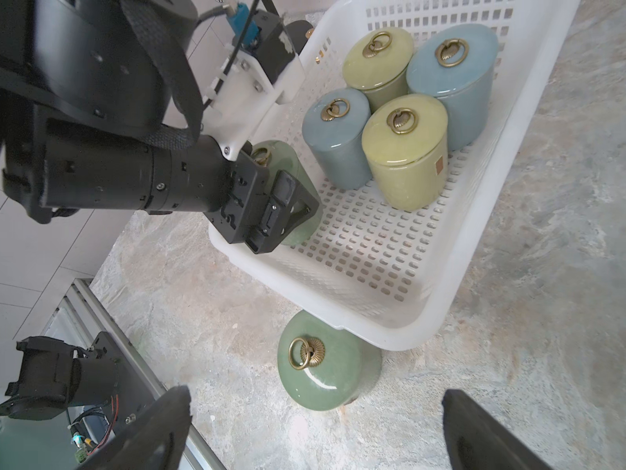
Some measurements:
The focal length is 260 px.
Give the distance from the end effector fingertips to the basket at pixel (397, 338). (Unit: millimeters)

Roughly 108 mm.

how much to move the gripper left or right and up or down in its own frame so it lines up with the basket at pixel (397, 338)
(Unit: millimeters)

57 mm right; 48 mm down.

